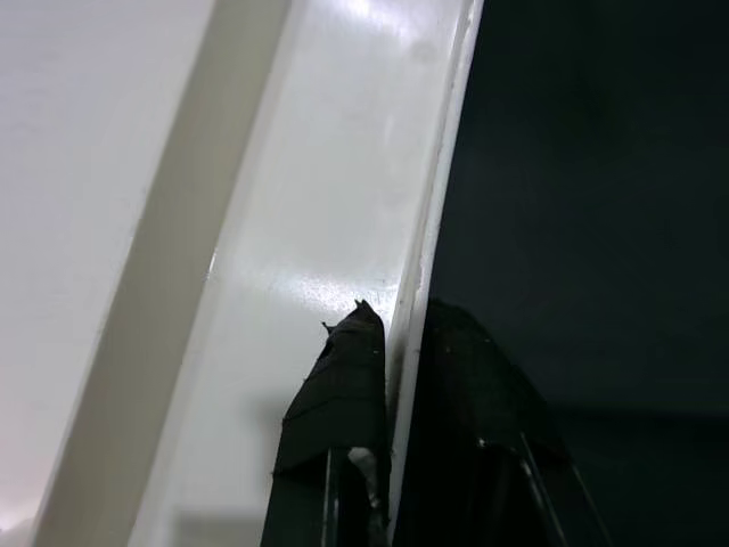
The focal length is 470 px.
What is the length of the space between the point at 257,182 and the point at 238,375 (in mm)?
54

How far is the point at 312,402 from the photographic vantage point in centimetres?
7.0

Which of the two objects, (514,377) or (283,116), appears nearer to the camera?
(514,377)

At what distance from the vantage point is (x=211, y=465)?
4.42 inches

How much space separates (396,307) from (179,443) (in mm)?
64

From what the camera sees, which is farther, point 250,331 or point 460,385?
point 250,331

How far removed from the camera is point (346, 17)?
149 millimetres

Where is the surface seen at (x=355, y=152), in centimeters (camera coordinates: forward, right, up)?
(13.4, -0.3, 3.5)

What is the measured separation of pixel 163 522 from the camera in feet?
0.36

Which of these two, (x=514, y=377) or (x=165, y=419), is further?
(x=165, y=419)

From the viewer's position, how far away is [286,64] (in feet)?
0.47

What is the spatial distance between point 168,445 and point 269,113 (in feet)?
0.32

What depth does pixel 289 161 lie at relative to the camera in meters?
0.14

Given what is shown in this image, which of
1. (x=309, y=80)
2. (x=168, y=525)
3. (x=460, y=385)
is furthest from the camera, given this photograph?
(x=309, y=80)

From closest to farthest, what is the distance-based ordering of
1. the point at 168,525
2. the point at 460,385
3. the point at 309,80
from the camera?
the point at 460,385 → the point at 168,525 → the point at 309,80

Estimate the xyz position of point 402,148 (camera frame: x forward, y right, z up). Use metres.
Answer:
(0.129, 0.010, 0.035)

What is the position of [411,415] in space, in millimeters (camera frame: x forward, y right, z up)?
(84, 8, -26)

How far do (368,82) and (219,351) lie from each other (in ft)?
0.30

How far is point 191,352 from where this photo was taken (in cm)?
11.9

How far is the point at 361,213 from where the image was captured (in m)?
0.13

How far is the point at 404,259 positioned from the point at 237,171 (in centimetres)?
5.5

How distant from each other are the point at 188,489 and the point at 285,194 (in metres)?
0.08

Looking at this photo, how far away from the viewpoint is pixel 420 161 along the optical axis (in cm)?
12.6
